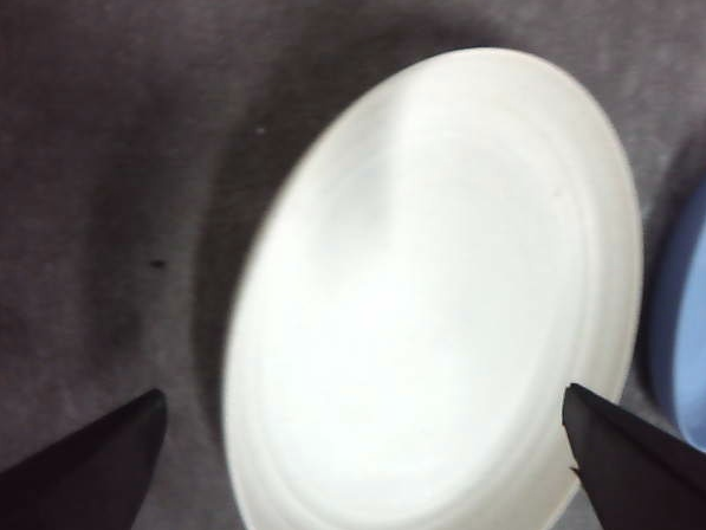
<question>Tell which is farther away: pixel (x=196, y=305) or pixel (x=400, y=236). Tell me briefly.</question>
<answer>Pixel (x=400, y=236) is deeper.</answer>
<question>Tell which is farther away: pixel (x=634, y=527) or pixel (x=76, y=62). Tell me briefly.</question>
<answer>Pixel (x=76, y=62) is deeper.</answer>
<question>Tell which is farther away: pixel (x=65, y=495) or pixel (x=241, y=447). Tell me briefly.</question>
<answer>Pixel (x=241, y=447) is deeper.</answer>
<question>Give an estimate of the distance between pixel (x=634, y=527) and pixel (x=65, y=495). Tell me briefly.</question>
<answer>Close to 97mm.</answer>
<question>Pixel (x=357, y=472) is how far from the camera? Tell me briefly.</question>
<answer>Somewhere near 199mm.</answer>
